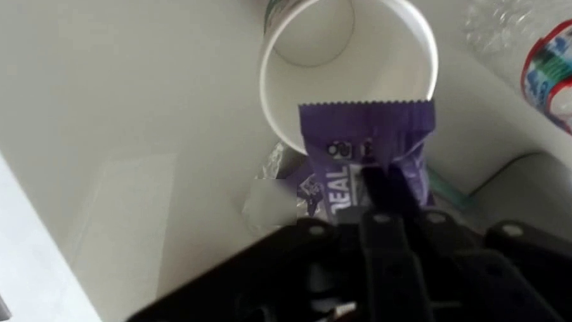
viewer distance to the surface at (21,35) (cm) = 31.0
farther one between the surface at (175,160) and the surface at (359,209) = surface at (175,160)
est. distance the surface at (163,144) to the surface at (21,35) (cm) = 11.9
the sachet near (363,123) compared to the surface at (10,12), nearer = sachet near (363,123)
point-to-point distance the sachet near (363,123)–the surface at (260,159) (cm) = 22.5
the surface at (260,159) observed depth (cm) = 38.2
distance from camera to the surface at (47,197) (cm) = 37.4
